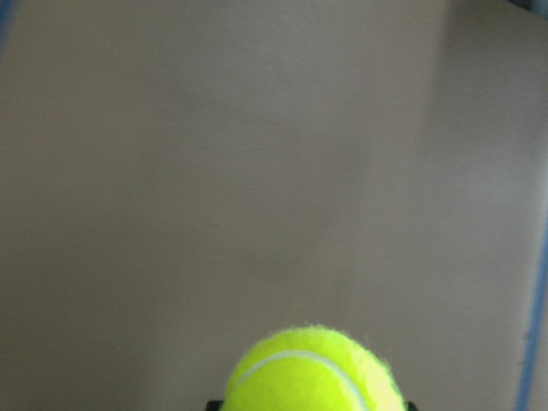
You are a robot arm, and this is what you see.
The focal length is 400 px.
Q: which one closer to camera, the point at (376, 241) or the point at (23, 260)?
A: point at (23, 260)
Q: which one closer to camera, the point at (282, 395) or the point at (163, 348)?
A: point at (282, 395)
Q: How far back from the lens is the point at (246, 112) in centimetres? A rough figure will do. Leave out the unit.
A: 26
Q: Depth reading at the point at (200, 330) in centimetres? A rough figure will do. Leave out the unit.
A: 25
Q: depth from camera for the point at (275, 104)
Report lengths in centimetres. A rough figure will do. Leave out the unit.
A: 26
Q: Distance from the point at (282, 395) to the point at (200, 330) in centimetres? A rough figure will do. Leave out the unit.
A: 13
